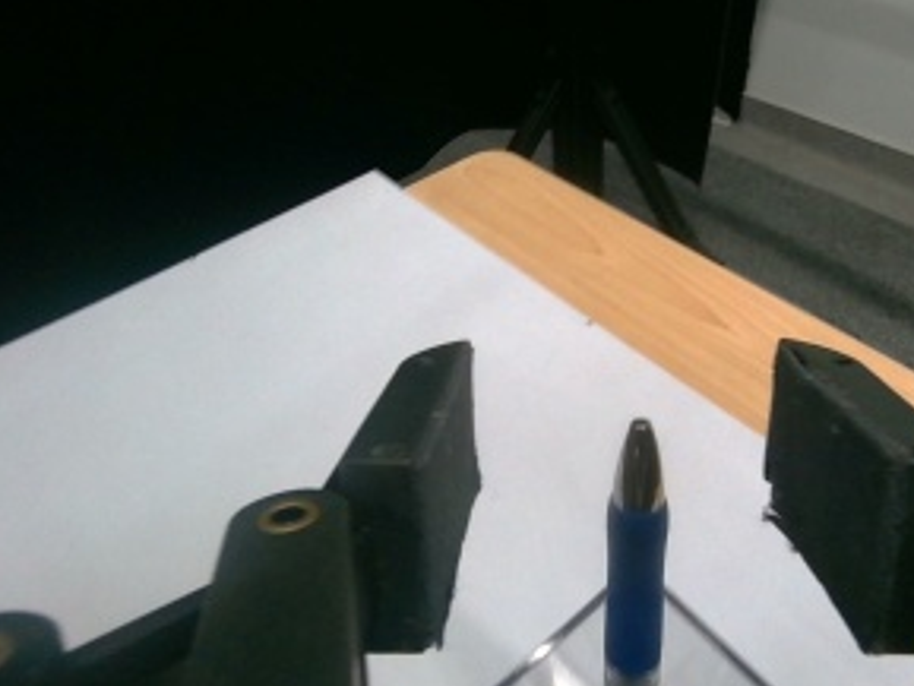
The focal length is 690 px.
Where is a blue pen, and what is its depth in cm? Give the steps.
Location: (640, 516)
Edges: (609, 577), (663, 579)
Size in pixels = sqrt((663 - 609)^2 + (579 - 577)^2) = 54 px
Physical size ≈ 1.0 cm
Distance = focal length * physical size / size in pixels = 690 * 1.0 / 54 = 12.8 cm
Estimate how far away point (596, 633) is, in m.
0.141
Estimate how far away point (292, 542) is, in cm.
6.3
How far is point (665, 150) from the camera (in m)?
1.351
